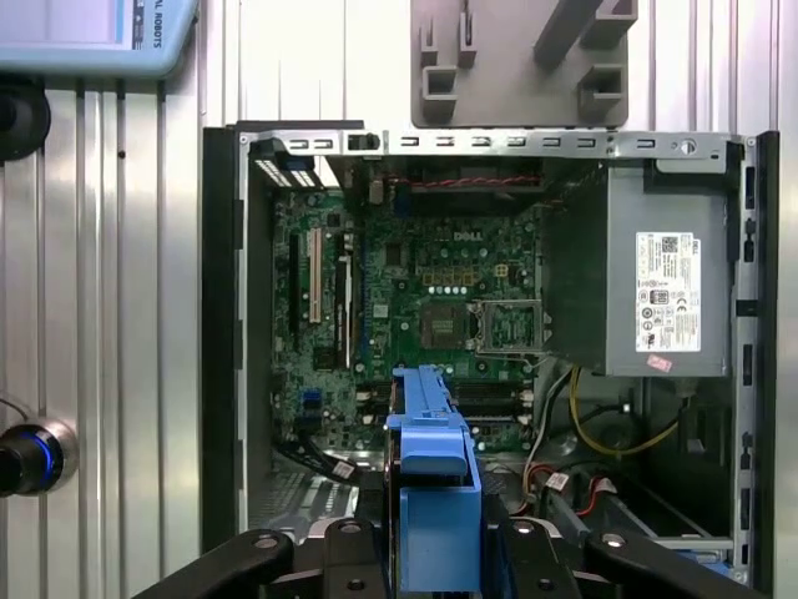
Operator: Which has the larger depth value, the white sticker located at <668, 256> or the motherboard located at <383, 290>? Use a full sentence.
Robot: Between the motherboard located at <383, 290> and the white sticker located at <668, 256>, the one that lies farther from the camera is the motherboard.
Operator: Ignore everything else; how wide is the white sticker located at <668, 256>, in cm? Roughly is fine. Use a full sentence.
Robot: To fit around the white sticker located at <668, 256>, the fingers should spread 4cm.
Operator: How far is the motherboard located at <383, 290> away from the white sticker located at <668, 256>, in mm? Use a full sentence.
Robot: The direct distance between the motherboard located at <383, 290> and the white sticker located at <668, 256> works out to 237mm.
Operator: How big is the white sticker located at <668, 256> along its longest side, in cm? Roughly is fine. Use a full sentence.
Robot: The estimated length of the white sticker located at <668, 256> is 8cm.
